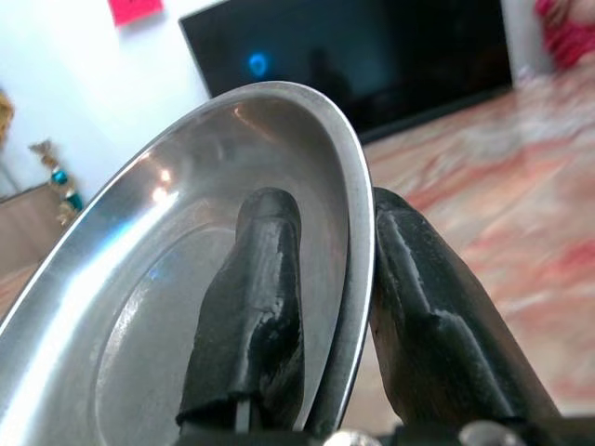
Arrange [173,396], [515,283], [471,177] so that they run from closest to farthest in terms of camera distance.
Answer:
1. [173,396]
2. [515,283]
3. [471,177]

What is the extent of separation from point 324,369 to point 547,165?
20.90 inches

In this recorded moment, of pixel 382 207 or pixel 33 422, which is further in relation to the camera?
pixel 33 422

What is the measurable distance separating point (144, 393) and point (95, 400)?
0.105 feet

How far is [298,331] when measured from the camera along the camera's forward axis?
0.064m

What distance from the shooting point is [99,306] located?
193 mm

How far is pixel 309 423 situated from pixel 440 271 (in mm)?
33

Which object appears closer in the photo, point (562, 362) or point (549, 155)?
point (562, 362)

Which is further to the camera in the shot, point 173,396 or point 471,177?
point 471,177

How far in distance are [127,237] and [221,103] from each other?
92 millimetres

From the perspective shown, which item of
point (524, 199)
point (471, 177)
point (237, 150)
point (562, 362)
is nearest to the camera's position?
point (237, 150)

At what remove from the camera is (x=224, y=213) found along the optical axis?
0.582 ft

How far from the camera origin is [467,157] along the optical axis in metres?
0.615

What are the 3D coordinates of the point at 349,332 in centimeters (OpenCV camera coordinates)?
(0.9, 1.9, 6.4)

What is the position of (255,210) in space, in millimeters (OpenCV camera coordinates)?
(-9, -2, 83)

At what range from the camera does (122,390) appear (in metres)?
0.152

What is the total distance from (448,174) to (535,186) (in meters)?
0.147

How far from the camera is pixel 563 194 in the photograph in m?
0.398

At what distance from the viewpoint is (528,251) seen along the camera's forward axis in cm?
33.1

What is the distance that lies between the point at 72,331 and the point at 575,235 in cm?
38.8

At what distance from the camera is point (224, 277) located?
68 mm

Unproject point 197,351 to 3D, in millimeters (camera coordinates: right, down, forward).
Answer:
(-16, 22, 62)

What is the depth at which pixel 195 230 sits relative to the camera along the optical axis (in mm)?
185
